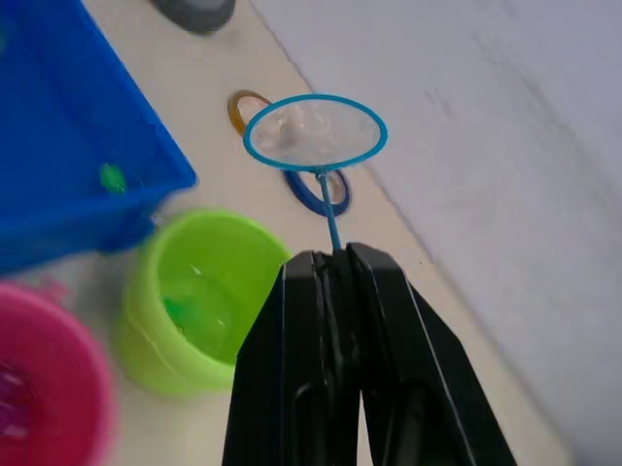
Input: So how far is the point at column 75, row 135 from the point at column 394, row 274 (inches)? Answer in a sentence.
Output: The point at column 75, row 135 and the point at column 394, row 274 are 13.1 in apart.
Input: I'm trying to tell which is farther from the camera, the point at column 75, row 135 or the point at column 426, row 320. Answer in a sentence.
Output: Between the point at column 75, row 135 and the point at column 426, row 320, the greater distance from the camera belongs to the point at column 75, row 135.
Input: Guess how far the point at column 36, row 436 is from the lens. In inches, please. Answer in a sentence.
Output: The camera depth at the point at column 36, row 436 is 8.0 in.
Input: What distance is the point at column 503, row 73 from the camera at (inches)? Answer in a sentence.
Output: The range from the camera to the point at column 503, row 73 is 20.7 in.
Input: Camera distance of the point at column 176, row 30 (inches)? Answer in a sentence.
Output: The depth of the point at column 176, row 30 is 19.7 in.
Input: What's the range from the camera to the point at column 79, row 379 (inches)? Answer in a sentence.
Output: Along the camera's viewing axis, the point at column 79, row 379 is 7.9 in out.
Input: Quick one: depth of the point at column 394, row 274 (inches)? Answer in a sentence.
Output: The point at column 394, row 274 is at a depth of 2.9 in.
